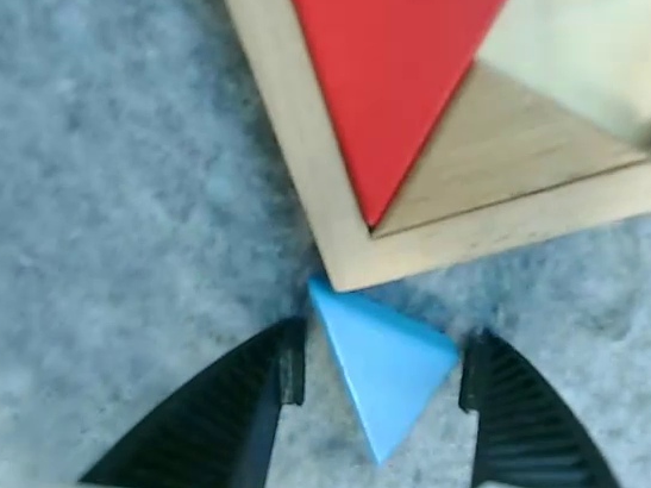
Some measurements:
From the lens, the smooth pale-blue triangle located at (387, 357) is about 11.3 centimeters away.
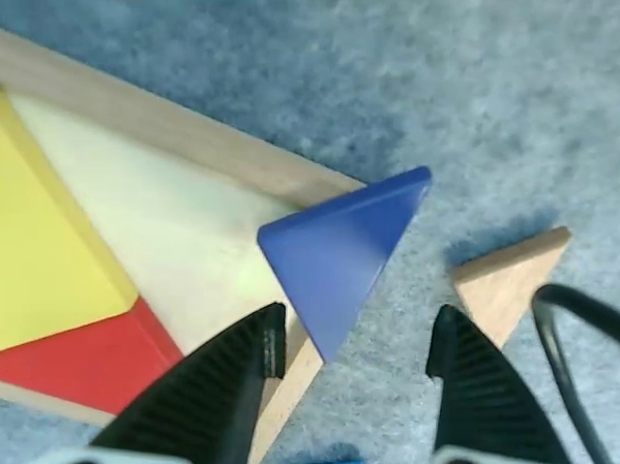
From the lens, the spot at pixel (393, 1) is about 10.8 centimeters away.
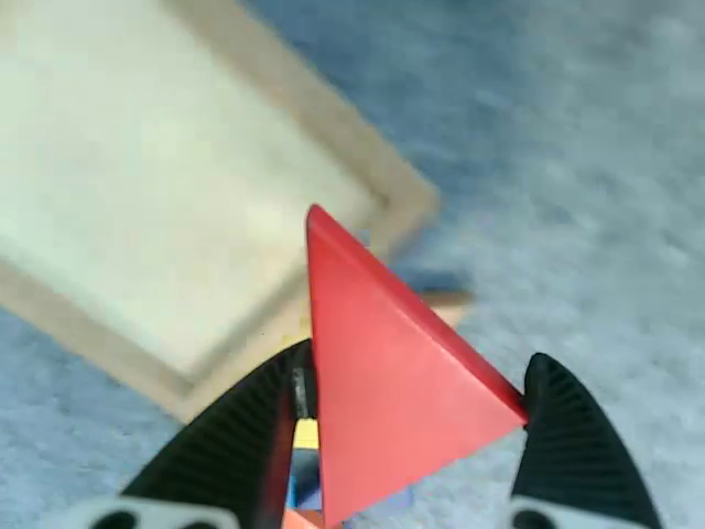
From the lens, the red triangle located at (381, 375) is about 10.6 centimeters away.
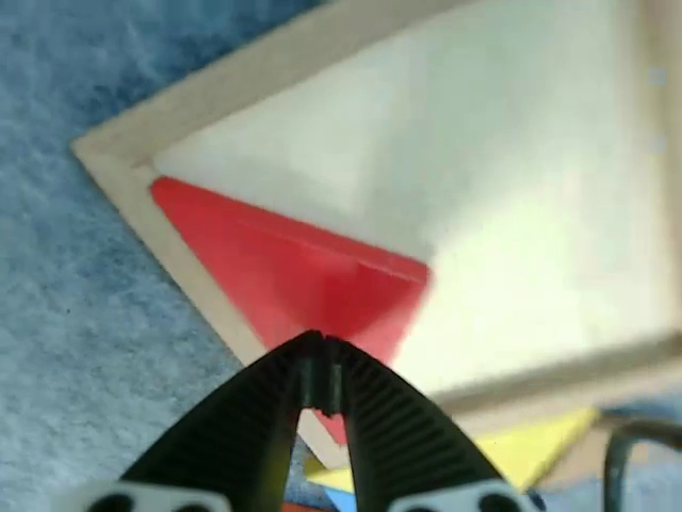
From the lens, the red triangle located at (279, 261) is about 11.4 centimeters away.
